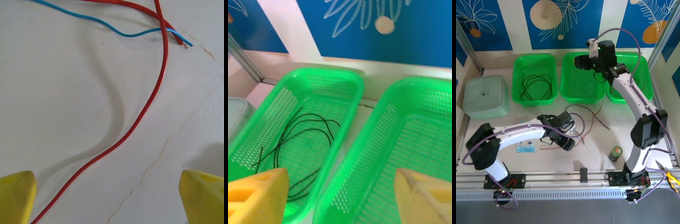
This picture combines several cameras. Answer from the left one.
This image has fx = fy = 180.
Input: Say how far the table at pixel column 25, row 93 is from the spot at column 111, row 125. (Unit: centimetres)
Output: 7.0 centimetres.
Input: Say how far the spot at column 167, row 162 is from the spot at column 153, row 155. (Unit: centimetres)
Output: 1.6 centimetres.
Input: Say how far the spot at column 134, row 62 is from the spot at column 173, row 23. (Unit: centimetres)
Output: 4.2 centimetres.
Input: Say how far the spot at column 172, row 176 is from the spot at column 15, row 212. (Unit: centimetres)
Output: 13.6 centimetres.
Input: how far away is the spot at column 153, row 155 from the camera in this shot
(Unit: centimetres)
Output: 16.1 centimetres.
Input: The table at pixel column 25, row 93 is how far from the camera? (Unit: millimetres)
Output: 131 millimetres.
